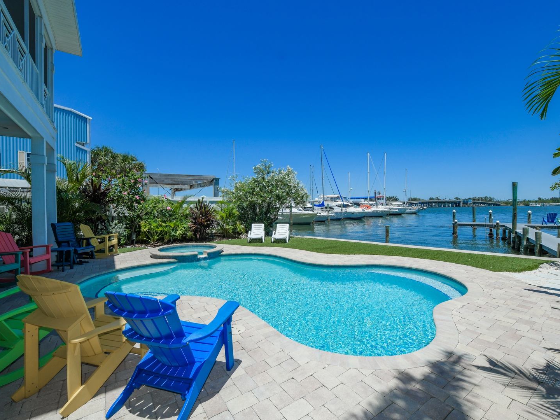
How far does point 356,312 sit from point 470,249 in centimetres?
1781

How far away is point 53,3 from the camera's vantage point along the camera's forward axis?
7059mm

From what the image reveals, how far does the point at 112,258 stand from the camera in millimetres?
9194

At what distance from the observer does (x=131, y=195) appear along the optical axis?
12.1 meters

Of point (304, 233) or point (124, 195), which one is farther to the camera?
point (304, 233)

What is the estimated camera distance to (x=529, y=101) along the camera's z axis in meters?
2.74

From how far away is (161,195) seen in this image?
13.7m

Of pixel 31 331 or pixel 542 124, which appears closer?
pixel 31 331

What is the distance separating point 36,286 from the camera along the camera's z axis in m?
2.33

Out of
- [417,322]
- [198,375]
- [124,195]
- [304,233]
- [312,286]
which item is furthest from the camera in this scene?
[304,233]

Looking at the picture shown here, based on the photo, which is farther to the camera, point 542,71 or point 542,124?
point 542,124

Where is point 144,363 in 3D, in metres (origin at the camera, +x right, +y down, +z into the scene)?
(-1.26, 1.43, 2.43)

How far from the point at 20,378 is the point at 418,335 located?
5192mm

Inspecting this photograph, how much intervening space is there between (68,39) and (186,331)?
11043 mm

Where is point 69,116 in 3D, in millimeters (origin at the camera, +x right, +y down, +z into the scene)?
(-15018, -6697, 18717)

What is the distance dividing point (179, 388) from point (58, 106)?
897 inches

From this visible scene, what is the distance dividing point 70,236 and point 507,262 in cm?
1360

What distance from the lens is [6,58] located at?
4.31m

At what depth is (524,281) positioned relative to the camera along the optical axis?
236 inches

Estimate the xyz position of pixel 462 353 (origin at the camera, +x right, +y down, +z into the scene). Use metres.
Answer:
(2.25, 1.77, 3.12)

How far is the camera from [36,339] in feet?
8.13

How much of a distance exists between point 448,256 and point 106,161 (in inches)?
1032

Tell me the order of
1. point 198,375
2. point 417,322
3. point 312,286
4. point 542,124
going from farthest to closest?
1. point 312,286
2. point 417,322
3. point 542,124
4. point 198,375
